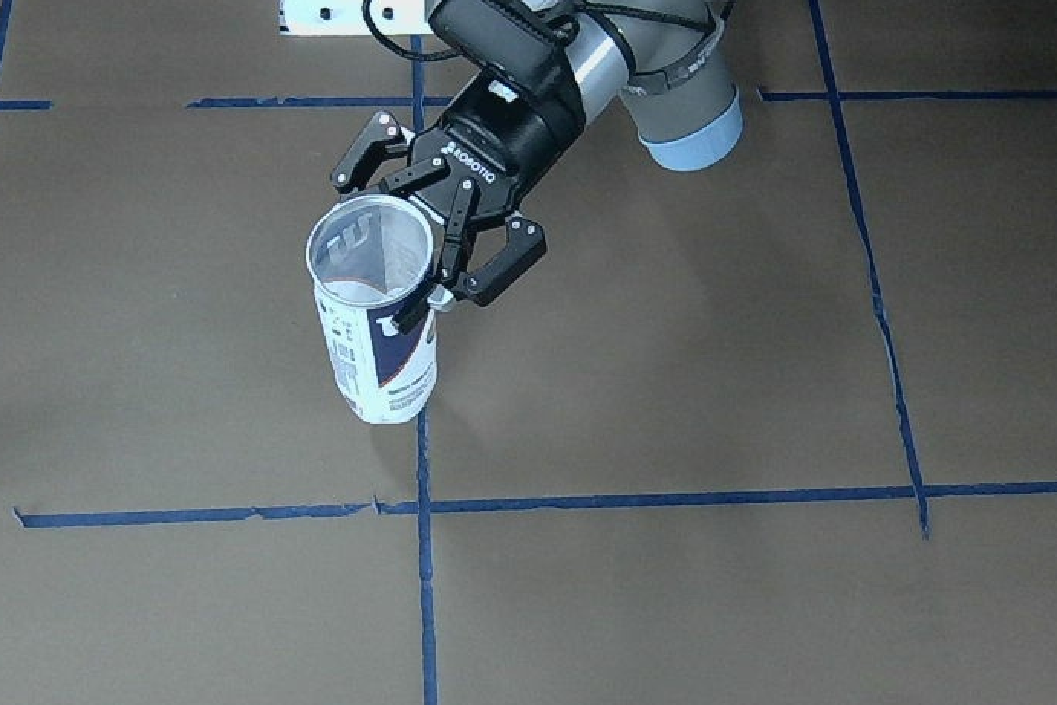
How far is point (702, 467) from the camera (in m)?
0.86
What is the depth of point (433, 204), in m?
0.66
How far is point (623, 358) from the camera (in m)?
0.90
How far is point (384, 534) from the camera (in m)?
0.82
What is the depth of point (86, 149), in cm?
96.0
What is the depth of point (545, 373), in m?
0.88
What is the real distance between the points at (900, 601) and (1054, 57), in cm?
60.6
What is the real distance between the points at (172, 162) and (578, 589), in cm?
52.6
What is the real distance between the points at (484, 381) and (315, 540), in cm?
19.0
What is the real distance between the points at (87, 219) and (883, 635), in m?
0.75
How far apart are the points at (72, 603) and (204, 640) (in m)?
0.10
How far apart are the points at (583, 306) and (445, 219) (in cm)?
28.3
